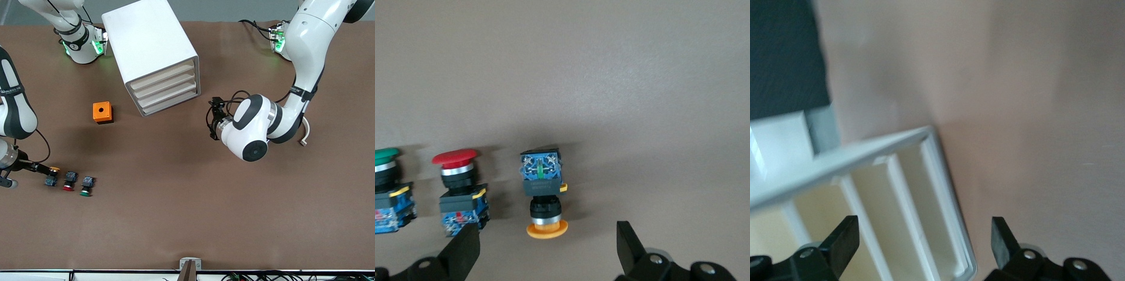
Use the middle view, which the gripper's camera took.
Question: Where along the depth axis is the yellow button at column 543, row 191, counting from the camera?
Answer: It's about 216 mm away.

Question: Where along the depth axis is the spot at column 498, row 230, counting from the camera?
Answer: It's about 250 mm away.

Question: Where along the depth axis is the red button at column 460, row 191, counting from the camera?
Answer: It's about 225 mm away.

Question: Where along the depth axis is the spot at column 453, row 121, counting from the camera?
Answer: It's about 239 mm away.

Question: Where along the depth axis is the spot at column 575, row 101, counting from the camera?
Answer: It's about 229 mm away.

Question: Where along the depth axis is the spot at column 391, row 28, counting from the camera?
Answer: It's about 231 mm away.

